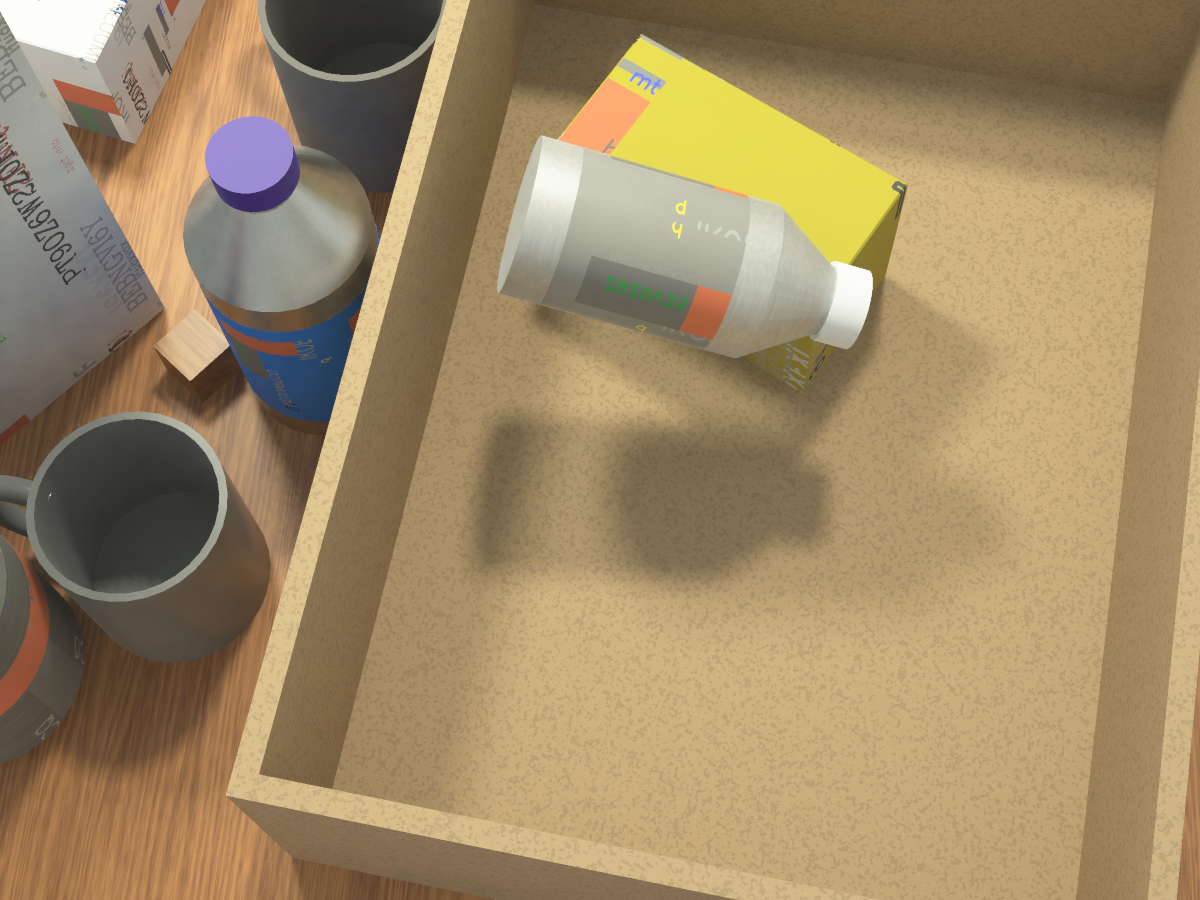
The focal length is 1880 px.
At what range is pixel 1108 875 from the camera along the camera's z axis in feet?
2.130

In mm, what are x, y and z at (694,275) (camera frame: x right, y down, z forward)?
(33, -61, 653)

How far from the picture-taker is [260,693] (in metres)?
0.617

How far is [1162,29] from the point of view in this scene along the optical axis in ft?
2.546

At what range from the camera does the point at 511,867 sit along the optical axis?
2.043ft

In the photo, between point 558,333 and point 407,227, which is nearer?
point 407,227

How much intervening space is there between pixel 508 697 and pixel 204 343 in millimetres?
192

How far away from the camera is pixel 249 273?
0.662m

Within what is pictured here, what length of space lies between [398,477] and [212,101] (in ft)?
0.707

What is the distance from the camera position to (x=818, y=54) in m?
0.837

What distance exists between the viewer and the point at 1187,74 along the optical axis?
77.9 cm

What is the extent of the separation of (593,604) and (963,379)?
18.0 centimetres

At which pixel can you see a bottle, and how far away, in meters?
[282, 264], 0.660 meters

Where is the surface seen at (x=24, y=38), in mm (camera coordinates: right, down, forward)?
(-238, -170, 778)

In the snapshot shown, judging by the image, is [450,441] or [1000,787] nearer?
[1000,787]

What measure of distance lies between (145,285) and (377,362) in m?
0.159

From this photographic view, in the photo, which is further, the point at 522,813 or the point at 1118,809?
the point at 522,813

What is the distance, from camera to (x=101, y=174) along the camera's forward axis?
0.829m
